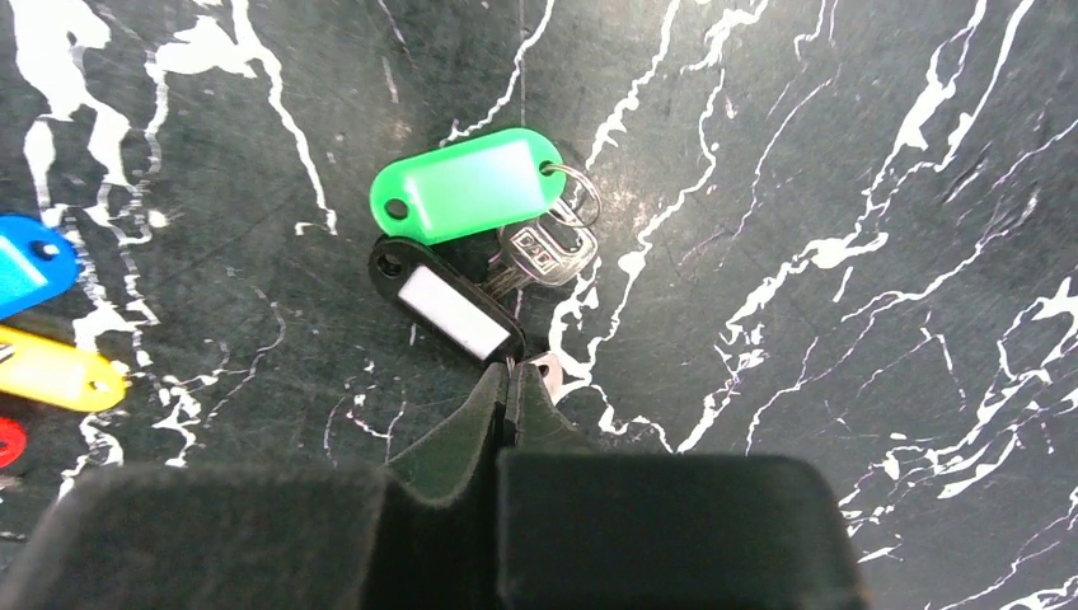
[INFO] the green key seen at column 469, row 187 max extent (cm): 4.8
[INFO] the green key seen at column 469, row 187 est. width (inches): 0.8
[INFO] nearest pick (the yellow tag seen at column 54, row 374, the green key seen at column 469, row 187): green key
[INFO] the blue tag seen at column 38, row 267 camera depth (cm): 13.9
